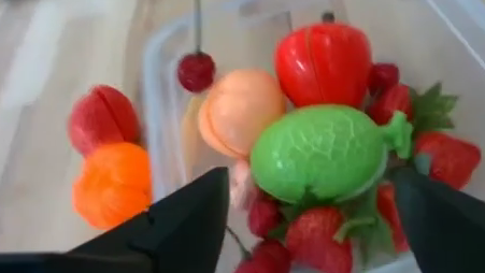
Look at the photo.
Q: If the dark red berry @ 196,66's image x-coordinate (increasing rightward) were mistakenly reported using the red strawberry @ 323,253's, would the value be too large or too small?
A: too large
Q: If the dark red berry and the red strawberry @ 323,253 traded places, would the red strawberry @ 323,253 end up to the left or right of the dark red berry?
A: left
